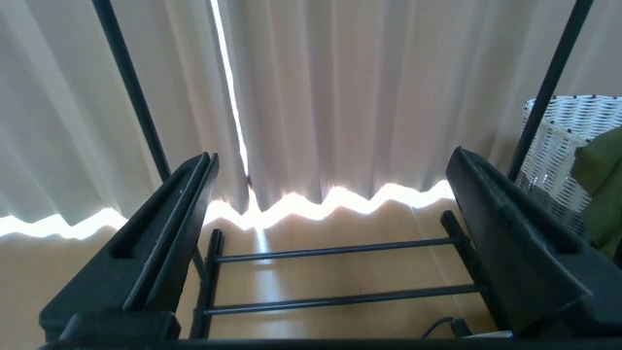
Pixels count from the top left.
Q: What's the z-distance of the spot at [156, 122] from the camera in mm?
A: I'd estimate 862 mm.
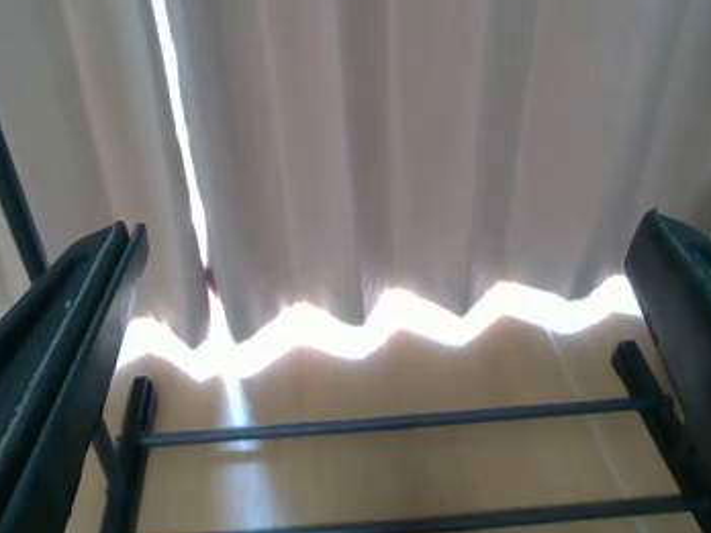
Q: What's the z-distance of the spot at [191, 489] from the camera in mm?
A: I'd estimate 874 mm.
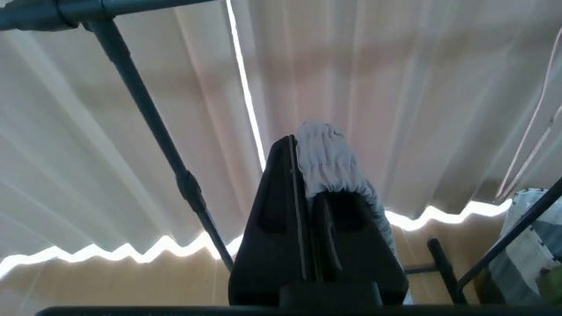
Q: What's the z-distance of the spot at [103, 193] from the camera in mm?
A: I'd estimate 957 mm.
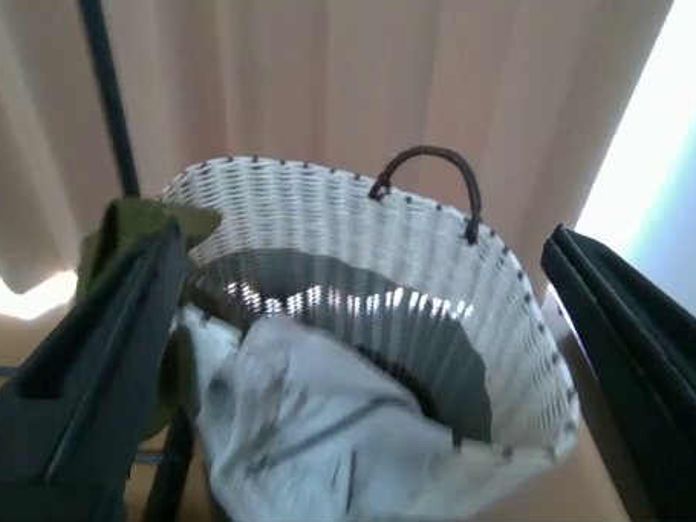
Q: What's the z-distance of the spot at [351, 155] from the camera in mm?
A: I'd estimate 937 mm.
